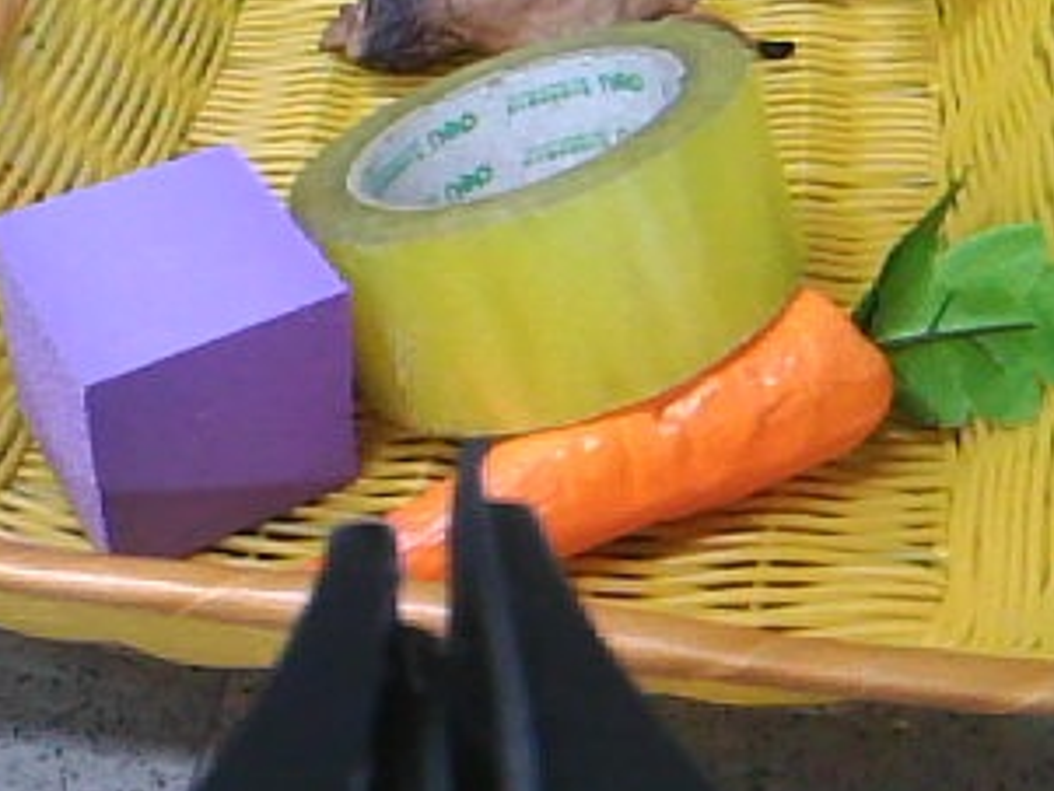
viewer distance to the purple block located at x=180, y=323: 333 mm
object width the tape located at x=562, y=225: 93 mm
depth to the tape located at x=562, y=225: 341 mm
